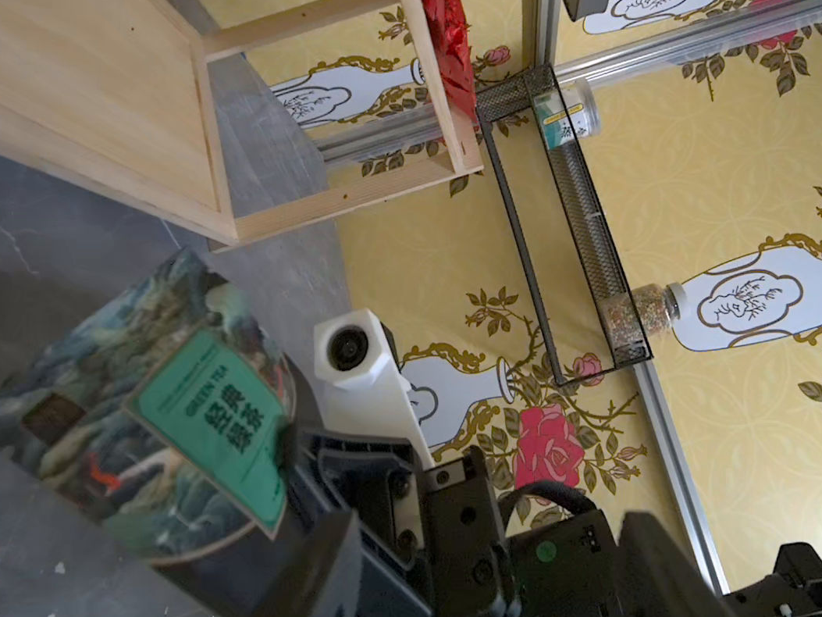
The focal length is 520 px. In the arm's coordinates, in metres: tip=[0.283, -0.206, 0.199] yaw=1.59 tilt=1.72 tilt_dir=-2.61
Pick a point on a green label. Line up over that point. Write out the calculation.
Green label: pixel (203, 400)
Going straight down, the gripper lands: left of the picture
Gap right in the picture: about -0.035 m (measured in the arm's xy plane; from this camera angle, the point appears right of the landing spot)
Gap up in the picture: about 0.047 m
Picture right, in the arm's axes = (cos(yaw), sin(yaw)) = (cos(1.59), sin(1.59)) = (-0.019, 1.000)
Picture up, in the arm's axes = (-sin(yaw), cos(yaw)) = (-1.000, -0.019)
Move = gap right * picture right + gap up * picture up = -0.035 * (-0.019, 1.000) + 0.047 * (-1.000, -0.019) = (-0.046, -0.036) m
Target = tip + move = (0.283, -0.206) + (-0.046, -0.036) = (0.237, -0.242) m
Distance to move = sqrt((-0.046)^2 + (-0.036)^2) = 0.058 m
Lined up to begin with (within 0.02 m)? 0.058 >= 0.02, so no
